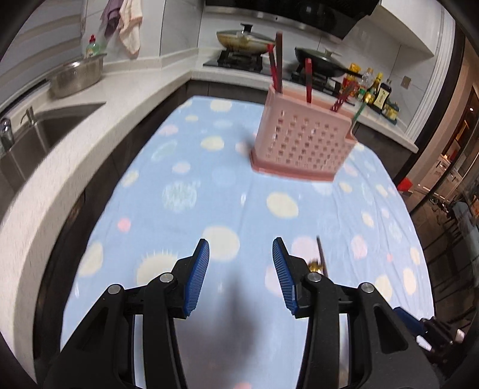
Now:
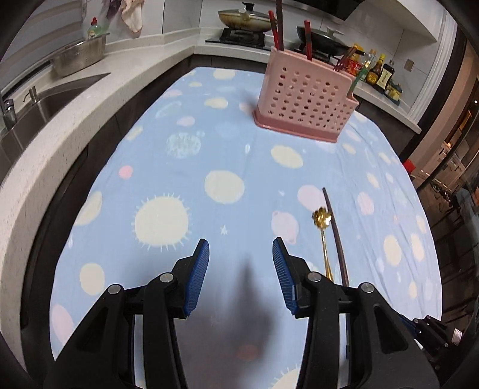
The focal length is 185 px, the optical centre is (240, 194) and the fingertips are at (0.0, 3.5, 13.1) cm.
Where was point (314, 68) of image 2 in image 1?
[313, 112]
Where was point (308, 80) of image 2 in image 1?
[306, 124]
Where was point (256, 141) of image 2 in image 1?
[252, 189]
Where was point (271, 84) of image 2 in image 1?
[269, 129]
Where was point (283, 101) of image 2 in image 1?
[280, 145]
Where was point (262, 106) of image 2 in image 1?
[259, 150]
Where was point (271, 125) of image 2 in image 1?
[268, 168]
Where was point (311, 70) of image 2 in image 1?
[310, 113]
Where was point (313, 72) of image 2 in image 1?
[312, 116]
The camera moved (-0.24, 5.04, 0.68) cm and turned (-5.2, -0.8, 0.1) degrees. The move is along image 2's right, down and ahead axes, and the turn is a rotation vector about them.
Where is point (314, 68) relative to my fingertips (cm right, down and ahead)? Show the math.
Same point in image 1: (313, 112)
Lens distortion: too large to triangulate
Estimated depth ≈ 21.6 cm
Right of the camera ≈ 11.4 cm
Down from the camera ≈ -19.3 cm
From the fingertips = (right, down, depth) − fingertips = (11.4, -19.3, 21.6) − (0.0, 3.5, 13.1) = (11.4, -22.8, 8.5) cm
Is that point where the fingertips would close? no
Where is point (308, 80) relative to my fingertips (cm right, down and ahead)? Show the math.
Same point in image 1: (306, 124)
Lens distortion: too large to triangulate
Estimated depth ≈ 23.7 cm
Right of the camera ≈ 10.8 cm
Down from the camera ≈ -18.0 cm
From the fingertips = (right, down, depth) − fingertips = (10.8, -18.0, 23.7) − (0.0, 3.5, 13.1) = (10.8, -21.5, 10.6) cm
Is that point where the fingertips would close? no
